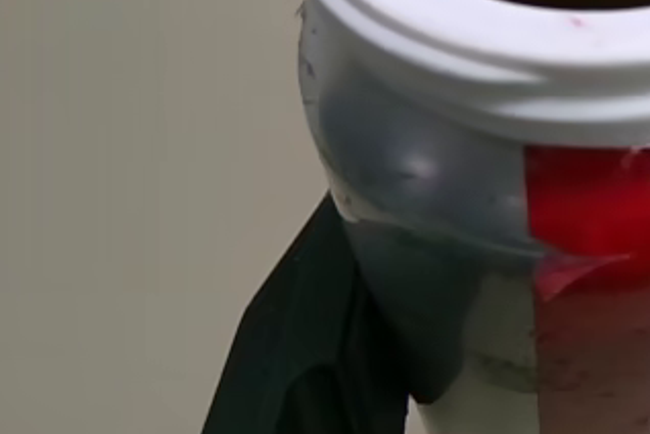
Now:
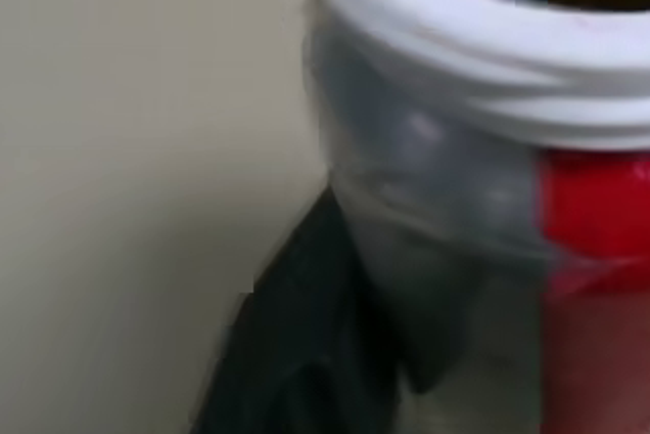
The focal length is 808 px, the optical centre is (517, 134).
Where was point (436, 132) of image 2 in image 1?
moved
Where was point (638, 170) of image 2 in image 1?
moved
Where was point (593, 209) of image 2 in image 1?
moved
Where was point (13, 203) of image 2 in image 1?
out of view
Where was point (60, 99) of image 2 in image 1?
out of view
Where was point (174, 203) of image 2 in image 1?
out of view
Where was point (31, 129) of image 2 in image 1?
out of view
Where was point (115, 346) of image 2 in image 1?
out of view
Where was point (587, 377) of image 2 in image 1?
on the gripper
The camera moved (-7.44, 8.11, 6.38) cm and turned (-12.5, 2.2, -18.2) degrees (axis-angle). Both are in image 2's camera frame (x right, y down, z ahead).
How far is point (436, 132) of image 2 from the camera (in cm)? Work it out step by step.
Same point in image 1: it moved, so can't triangulate
Depth ≈ 6.2 cm
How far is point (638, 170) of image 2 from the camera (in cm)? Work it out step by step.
Same point in image 1: it moved, so can't triangulate
Depth ≈ 6.1 cm
